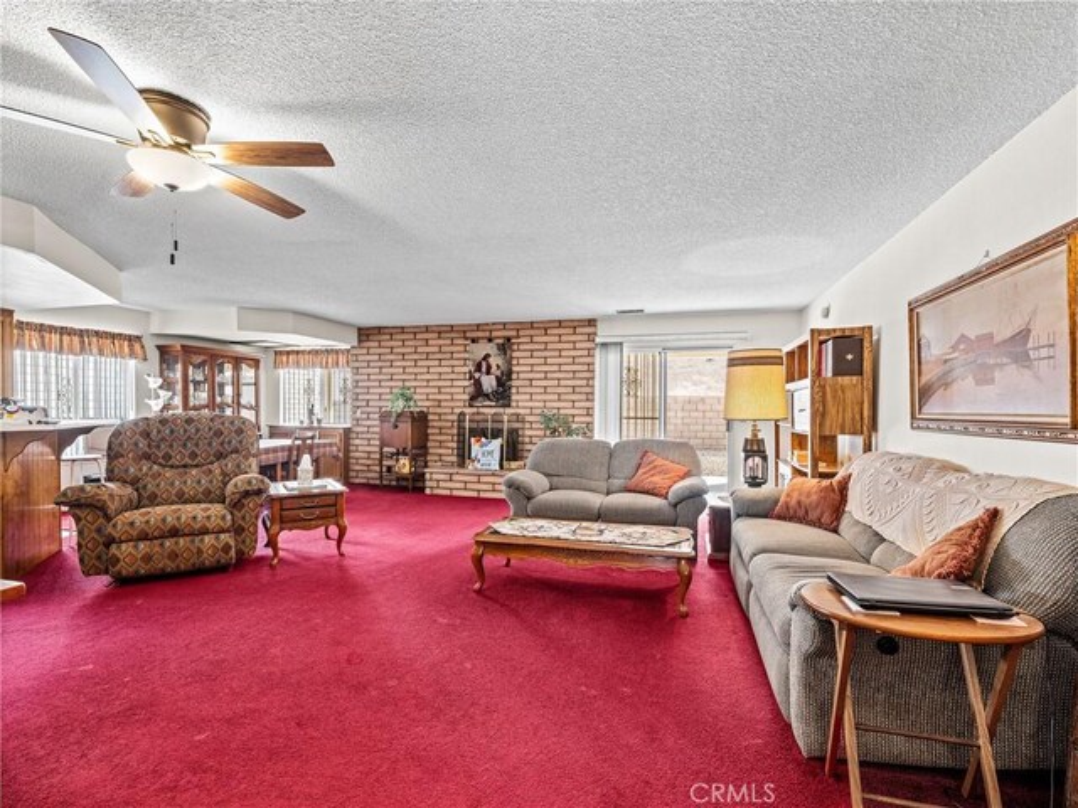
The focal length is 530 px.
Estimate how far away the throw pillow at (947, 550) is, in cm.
169.4
